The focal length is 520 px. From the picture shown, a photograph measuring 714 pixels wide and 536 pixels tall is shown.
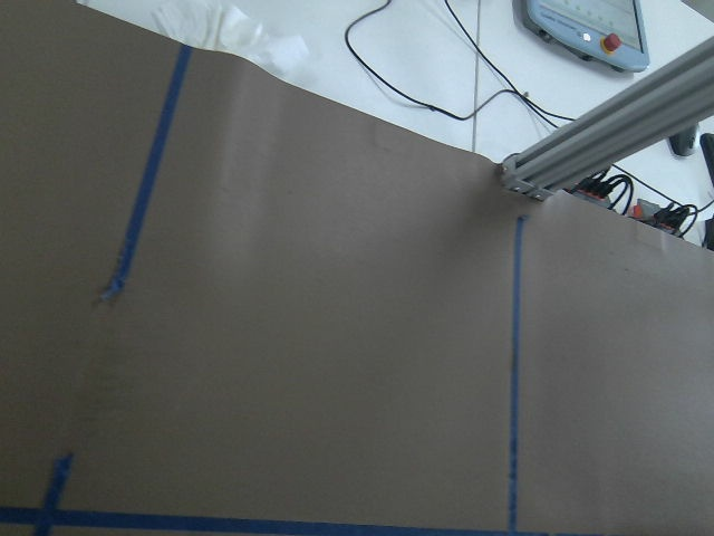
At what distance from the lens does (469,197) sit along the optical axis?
60.1cm

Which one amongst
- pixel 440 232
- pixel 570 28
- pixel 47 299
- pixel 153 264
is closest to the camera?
pixel 47 299

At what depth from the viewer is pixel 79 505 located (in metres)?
0.35

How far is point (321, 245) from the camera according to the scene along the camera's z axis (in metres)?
0.49

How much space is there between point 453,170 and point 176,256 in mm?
328

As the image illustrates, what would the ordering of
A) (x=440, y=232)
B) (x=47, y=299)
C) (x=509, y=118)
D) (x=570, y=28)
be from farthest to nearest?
(x=570, y=28) > (x=509, y=118) > (x=440, y=232) > (x=47, y=299)

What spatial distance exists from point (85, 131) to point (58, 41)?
78 millimetres

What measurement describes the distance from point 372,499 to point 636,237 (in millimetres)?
549

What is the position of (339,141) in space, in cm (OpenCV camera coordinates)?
(-1.8, -13.2, 52.9)

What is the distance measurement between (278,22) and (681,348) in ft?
2.34

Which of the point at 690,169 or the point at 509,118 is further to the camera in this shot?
the point at 690,169

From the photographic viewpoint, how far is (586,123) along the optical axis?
20.03 inches

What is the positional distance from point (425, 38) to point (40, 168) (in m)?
0.58

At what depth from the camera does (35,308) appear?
367mm

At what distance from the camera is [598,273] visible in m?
0.69

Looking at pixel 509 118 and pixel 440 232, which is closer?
pixel 440 232

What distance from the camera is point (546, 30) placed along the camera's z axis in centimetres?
88.4

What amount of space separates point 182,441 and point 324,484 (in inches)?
4.97

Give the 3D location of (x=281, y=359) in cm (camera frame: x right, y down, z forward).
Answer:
(-6.6, 7.6, 44.9)

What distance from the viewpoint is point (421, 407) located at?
50.8 cm

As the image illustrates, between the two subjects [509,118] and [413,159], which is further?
[509,118]

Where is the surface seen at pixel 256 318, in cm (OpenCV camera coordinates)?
(-8.7, 4.1, 44.5)

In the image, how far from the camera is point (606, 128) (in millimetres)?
490
